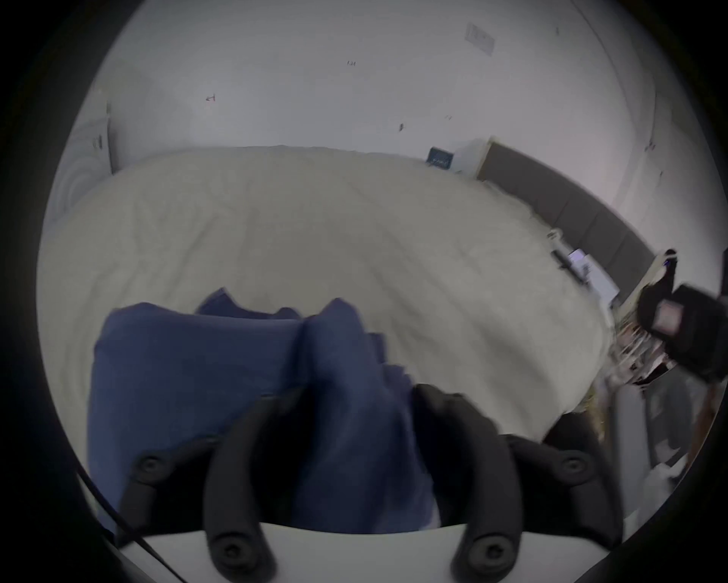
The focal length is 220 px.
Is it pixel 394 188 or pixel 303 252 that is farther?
pixel 394 188

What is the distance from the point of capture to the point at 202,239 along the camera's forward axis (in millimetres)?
203

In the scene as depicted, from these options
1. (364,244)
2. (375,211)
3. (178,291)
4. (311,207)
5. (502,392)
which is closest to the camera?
(178,291)

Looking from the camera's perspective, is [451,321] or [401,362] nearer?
[401,362]

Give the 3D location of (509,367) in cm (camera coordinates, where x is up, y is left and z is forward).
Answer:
(-8.4, -16.0, 19.4)

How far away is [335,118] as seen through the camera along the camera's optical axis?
81.6 centimetres

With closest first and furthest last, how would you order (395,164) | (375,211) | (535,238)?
(375,211), (535,238), (395,164)

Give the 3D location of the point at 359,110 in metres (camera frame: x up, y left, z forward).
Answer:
(0.894, 0.024, 0.812)

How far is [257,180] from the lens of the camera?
0.347 meters

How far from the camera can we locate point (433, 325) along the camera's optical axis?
0.681ft

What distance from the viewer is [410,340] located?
0.188m

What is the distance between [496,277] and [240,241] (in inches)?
14.84

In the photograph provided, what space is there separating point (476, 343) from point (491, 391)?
5.4 centimetres

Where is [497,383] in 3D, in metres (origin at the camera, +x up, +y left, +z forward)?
(-0.092, -0.134, 0.179)

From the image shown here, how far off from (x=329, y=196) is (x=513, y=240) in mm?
483

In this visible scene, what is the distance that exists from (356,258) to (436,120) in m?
1.219

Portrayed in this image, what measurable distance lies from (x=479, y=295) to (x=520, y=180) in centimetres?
106.6

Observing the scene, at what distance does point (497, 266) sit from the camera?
1.125ft

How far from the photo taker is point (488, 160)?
102.4cm

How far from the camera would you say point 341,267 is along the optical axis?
23.0 centimetres

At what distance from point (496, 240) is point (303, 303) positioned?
1.507 feet

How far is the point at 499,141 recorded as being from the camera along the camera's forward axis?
1.044 metres

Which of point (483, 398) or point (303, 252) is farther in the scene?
point (303, 252)
